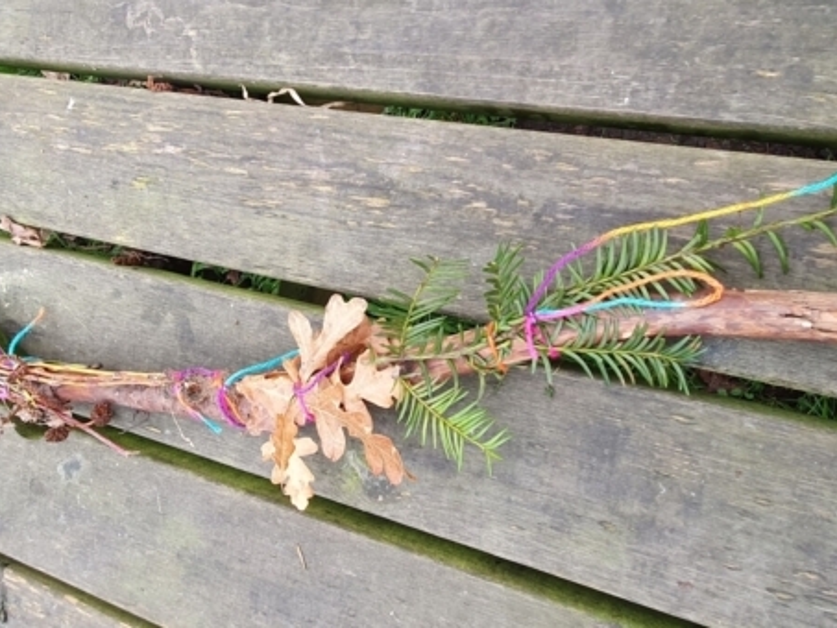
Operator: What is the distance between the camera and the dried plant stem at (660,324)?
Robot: 62.2 cm from the camera.
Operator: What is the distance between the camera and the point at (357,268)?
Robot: 73.3 cm from the camera.
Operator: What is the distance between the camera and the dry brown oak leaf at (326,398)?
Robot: 67.8 cm from the camera.
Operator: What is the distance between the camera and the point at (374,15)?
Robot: 72.4 cm from the camera.
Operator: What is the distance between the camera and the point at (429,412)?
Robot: 66.4 cm from the camera.
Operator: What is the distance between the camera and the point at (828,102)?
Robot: 61.6 cm from the camera.
